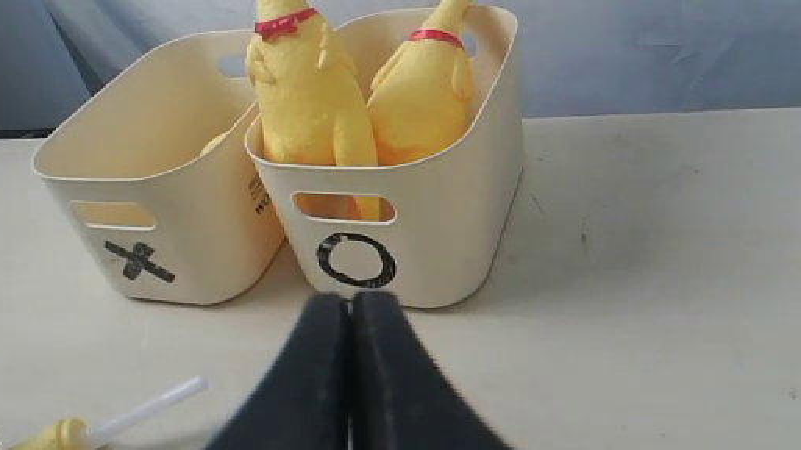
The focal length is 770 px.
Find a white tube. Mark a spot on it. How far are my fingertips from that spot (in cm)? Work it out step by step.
Where the fingertips would meet: pixel (348, 347), depth ≈ 12.0 cm
White tube: pixel (100, 433), depth ≈ 52.4 cm
Ahead = object depth − fingertip depth = 52.4 − 12.0 = 40.4 cm
Right of the fingertips ≈ -16.9 cm
Down from the fingertips ≈ 16.5 cm
Straight-line distance = √(ahead² + right² + down²) = √(40.4² + (-16.9)² + 16.5²) = 46.8 cm
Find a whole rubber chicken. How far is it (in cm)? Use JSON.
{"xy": [423, 88], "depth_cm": 60.4}
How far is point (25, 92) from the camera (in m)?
1.40
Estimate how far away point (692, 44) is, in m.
0.79
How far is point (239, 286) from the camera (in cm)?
63.4
